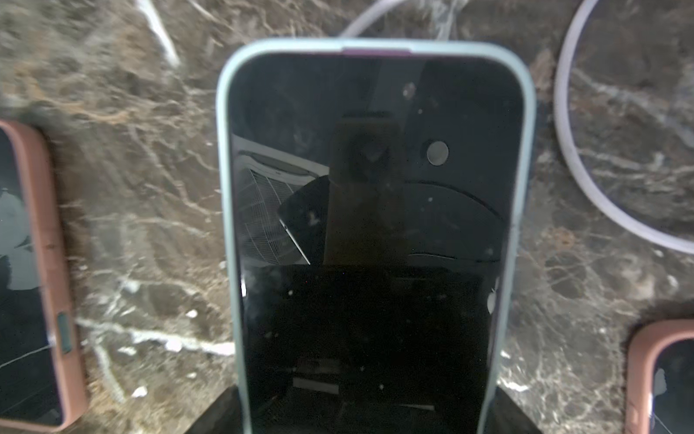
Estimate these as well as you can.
camera range to the point at column 14, row 81 - 0.146 m.
the point at column 135, row 268 depth (from camera) - 0.149 m.
distant one of the point at column 192, row 131, the point at column 119, row 389 - The point at column 119, row 389.
estimated depth of the point at column 49, row 197 - 0.146 m.
point-to-point distance the point at column 192, row 131–the point at column 135, row 268 - 0.071 m.
the point at column 175, row 380 depth - 0.154 m.
the point at column 64, row 140 camera distance - 0.146 m.
distance from the point at column 64, row 140 to the point at column 119, row 389 - 0.123 m.
